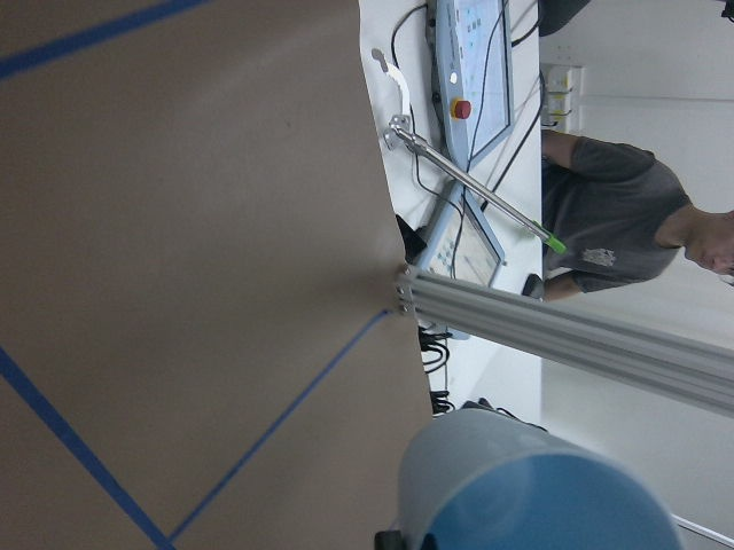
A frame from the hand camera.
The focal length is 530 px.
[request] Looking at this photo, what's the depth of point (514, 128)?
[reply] 109.7cm
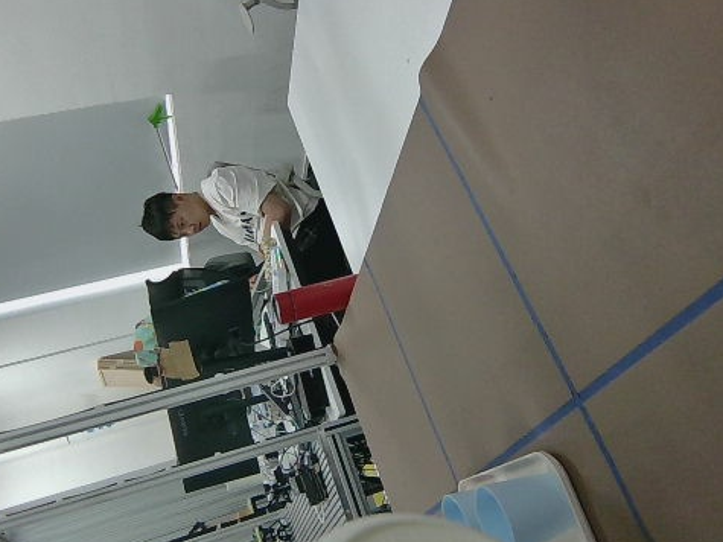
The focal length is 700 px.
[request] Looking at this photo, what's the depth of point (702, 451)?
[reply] 55.4cm
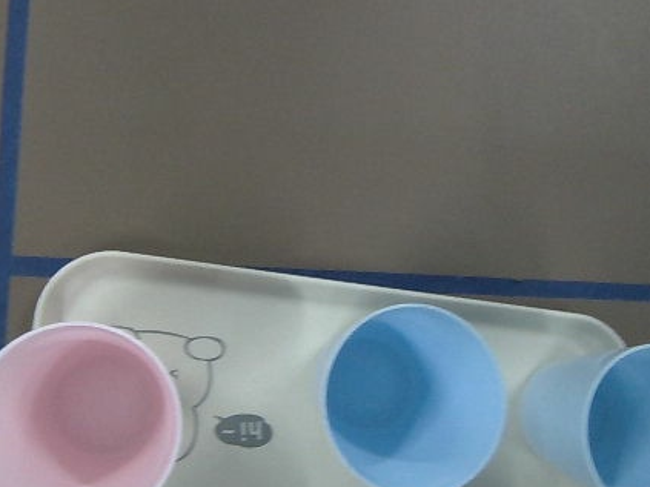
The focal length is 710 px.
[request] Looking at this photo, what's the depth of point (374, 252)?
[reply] 38.0cm
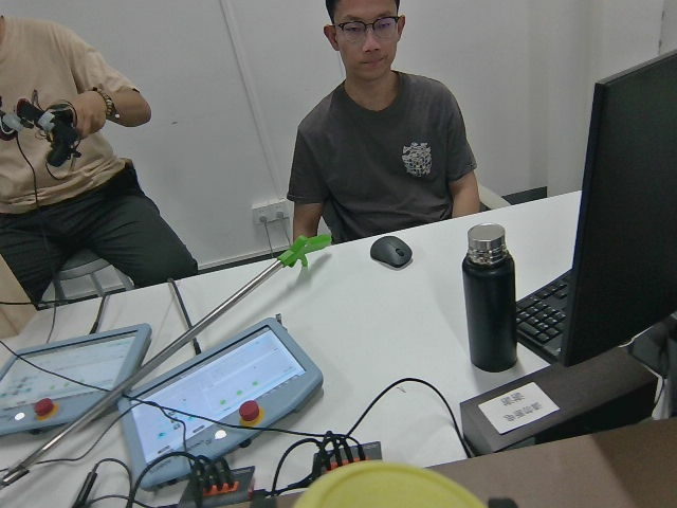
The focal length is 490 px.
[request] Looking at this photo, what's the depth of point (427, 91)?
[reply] 130.5cm
